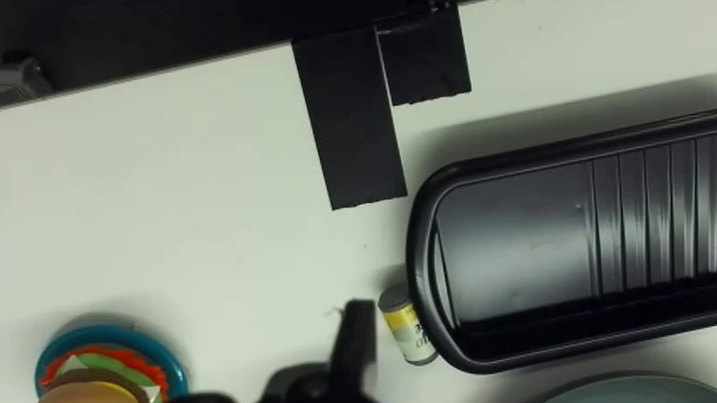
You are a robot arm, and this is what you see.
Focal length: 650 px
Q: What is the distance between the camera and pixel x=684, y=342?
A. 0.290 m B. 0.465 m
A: B
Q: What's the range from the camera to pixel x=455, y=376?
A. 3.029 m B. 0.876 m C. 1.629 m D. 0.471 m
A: D
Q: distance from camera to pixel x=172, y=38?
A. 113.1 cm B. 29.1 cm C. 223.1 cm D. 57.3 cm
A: A
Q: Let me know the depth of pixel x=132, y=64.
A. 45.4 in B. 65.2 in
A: A
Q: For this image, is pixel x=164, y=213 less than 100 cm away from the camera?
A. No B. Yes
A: B
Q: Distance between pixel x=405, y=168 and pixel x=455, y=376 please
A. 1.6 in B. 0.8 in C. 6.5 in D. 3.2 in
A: C
